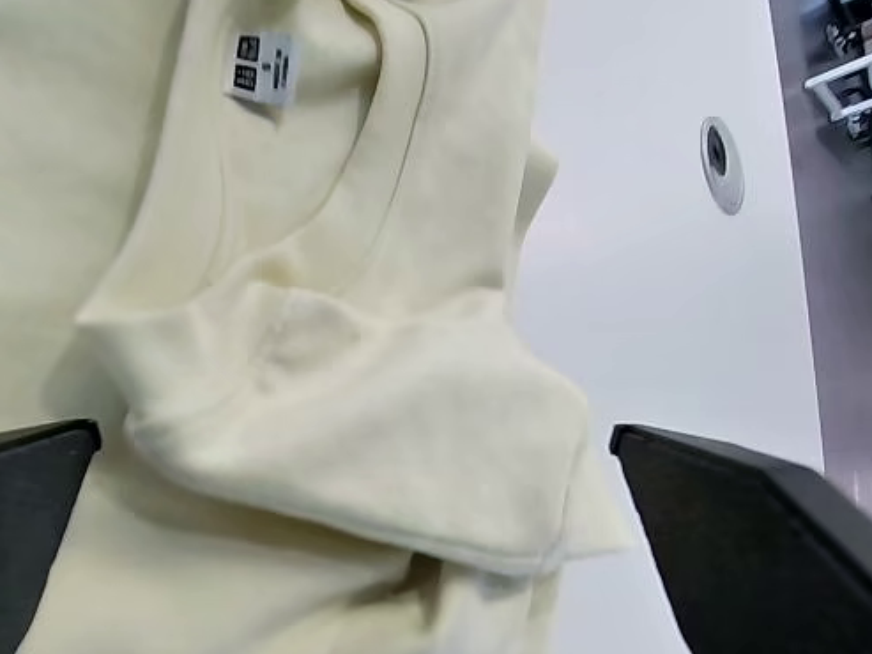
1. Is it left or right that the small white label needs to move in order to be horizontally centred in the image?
right
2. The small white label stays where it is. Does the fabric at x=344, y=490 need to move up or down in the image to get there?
up
